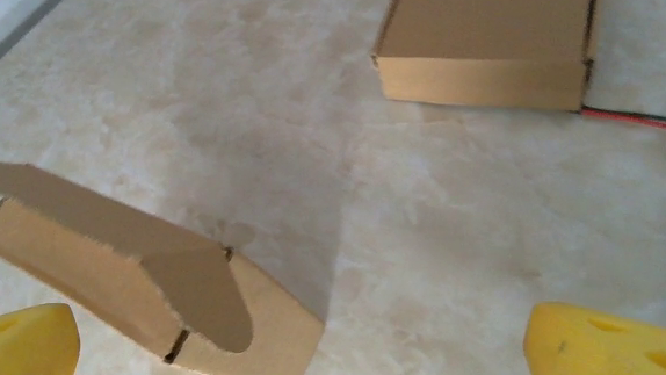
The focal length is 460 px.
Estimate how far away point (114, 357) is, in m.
0.351
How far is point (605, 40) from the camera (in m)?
0.365
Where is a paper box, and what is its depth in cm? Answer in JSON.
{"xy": [176, 291], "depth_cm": 15.7}
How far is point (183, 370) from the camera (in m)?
0.329
